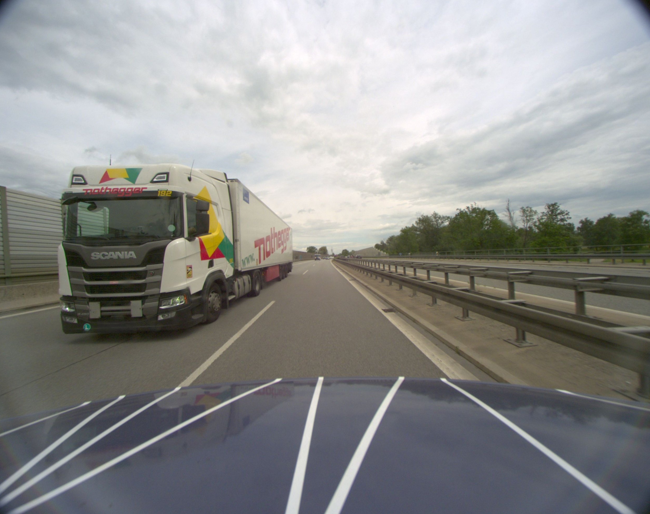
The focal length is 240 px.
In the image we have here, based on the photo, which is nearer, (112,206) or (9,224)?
(112,206)

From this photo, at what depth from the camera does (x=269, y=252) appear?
11.5m

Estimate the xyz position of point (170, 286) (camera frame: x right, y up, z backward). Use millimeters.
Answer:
(-2953, -564, -4447)

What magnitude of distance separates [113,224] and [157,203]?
2263 millimetres

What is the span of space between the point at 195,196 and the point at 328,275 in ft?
49.1

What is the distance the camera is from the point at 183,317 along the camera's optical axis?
14.9 ft

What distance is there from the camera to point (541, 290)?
4.37 m

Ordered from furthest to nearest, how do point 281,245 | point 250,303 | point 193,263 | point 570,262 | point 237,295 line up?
point 570,262 > point 281,245 > point 250,303 > point 237,295 > point 193,263

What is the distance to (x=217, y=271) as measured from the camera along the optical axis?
5896 mm

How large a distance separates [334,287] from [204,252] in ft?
25.2

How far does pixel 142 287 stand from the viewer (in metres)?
4.48

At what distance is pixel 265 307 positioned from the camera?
7.90 m

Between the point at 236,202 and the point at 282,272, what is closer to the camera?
the point at 236,202

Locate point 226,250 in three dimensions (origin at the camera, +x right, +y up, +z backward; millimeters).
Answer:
(-2736, 180, -6478)

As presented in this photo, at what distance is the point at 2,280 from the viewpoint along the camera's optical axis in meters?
8.24

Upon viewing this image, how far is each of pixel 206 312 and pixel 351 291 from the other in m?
6.69

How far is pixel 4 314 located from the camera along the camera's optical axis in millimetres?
7175

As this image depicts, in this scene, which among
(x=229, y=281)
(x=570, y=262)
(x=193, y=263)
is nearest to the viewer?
(x=193, y=263)

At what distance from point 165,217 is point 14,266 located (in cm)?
796

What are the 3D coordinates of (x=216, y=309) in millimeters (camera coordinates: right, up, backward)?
(-2690, -1291, -5790)

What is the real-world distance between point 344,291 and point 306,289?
1958mm

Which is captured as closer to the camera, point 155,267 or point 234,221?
point 155,267

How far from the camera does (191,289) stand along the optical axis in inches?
188
